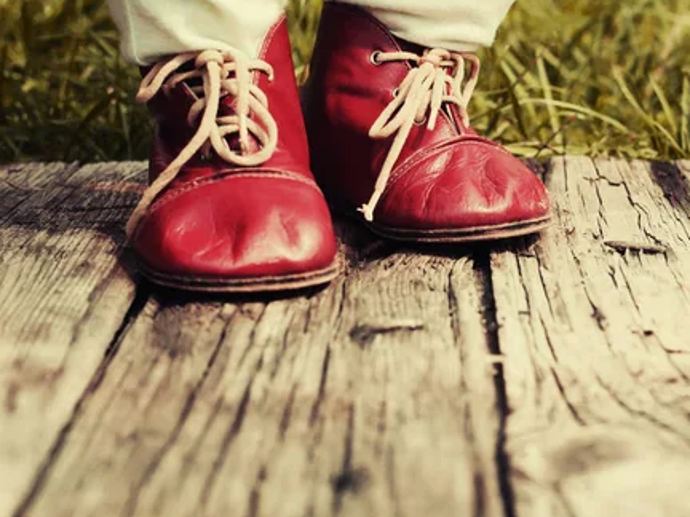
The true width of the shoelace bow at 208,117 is 1.9 in.
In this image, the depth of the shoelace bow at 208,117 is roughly 23.6 in.
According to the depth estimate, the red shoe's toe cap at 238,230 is 22.8 in from the camera.
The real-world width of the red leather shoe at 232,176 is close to 2.0 in.
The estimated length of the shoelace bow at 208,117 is 2.7 in.
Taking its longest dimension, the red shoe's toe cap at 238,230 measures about 2.5 in.
